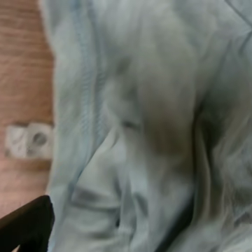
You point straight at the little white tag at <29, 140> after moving 59 millimetres to the left and 19 millimetres up.
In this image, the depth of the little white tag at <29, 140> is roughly 107 millimetres.
